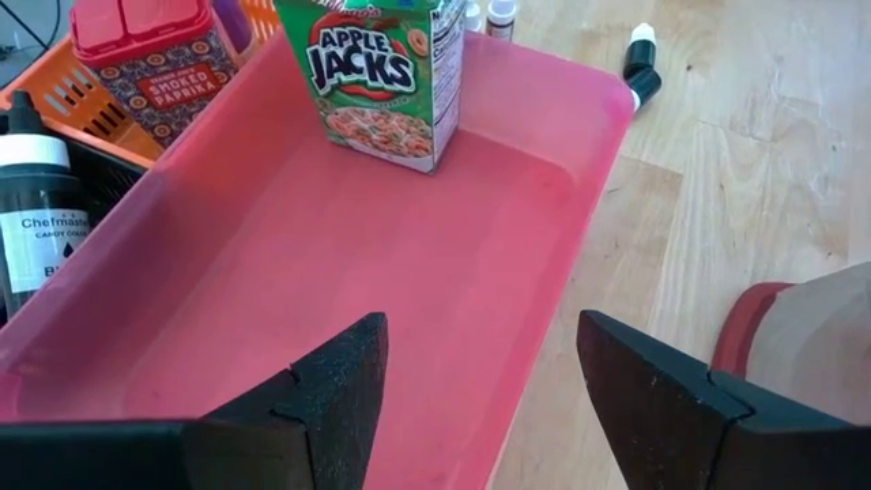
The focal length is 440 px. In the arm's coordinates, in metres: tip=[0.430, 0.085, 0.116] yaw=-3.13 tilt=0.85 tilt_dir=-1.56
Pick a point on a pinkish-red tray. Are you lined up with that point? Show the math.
Pinkish-red tray: pixel (340, 259)
Spot straight below the gripper: (459, 405)
Error right in the image ≈ -0.065 m
Error up in the image ≈ 0.078 m
Image right, in the arm's axes = (cos(yaw), sin(yaw)) = (cos(-3.13), sin(-3.13)) = (-1.000, -0.012)
Image up, in the arm's axes = (-sin(yaw), cos(yaw)) = (0.012, -1.000)
Move = error right · image right + error up · image up = -0.065 · (-1.000, -0.012) + 0.078 · (0.012, -1.000) = (0.066, -0.077) m
Target = tip + move = (0.430, 0.085) + (0.066, -0.077) = (0.496, 0.008) m
Length of the move = √(0.066² + (-0.077)²) = 0.101 m
Lined up (within 0.02 m)? 0.101 ≥ 0.02, so no
